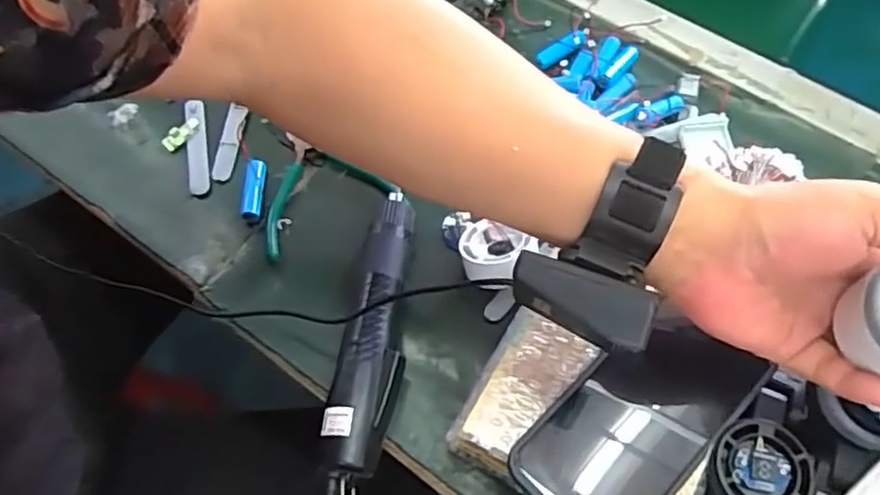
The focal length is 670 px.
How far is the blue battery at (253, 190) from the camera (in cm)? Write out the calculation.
Opposite edges: (257, 159), (249, 222)
Actual size ≈ 4.9 cm
Size in the image = √((257 − 249)² + (222 − 159)²) = 64 px
Depth = focal length × actual size / size in the image = 670 × 4.9 / 64 = 51.3 cm
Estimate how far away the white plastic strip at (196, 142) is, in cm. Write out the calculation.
Opposite edges: (193, 99), (201, 196)
Actual size ≈ 7.8 cm
Size in the image = √((201 − 193)² + (196 − 99)²) = 97 px
Depth = focal length × actual size / size in the image = 670 × 7.8 / 97 = 53.9 cm
